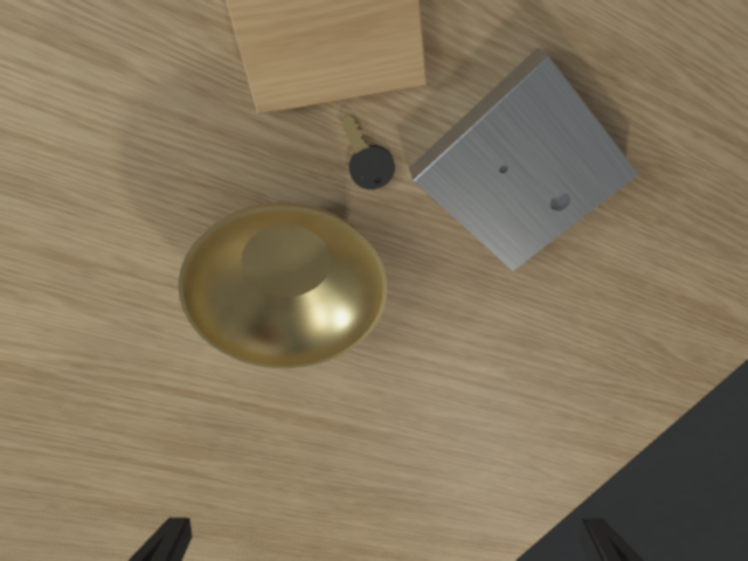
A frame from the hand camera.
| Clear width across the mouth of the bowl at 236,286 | 11 cm |
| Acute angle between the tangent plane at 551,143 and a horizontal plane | 0° |
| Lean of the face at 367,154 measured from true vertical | 89° |
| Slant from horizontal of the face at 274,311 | 37° |
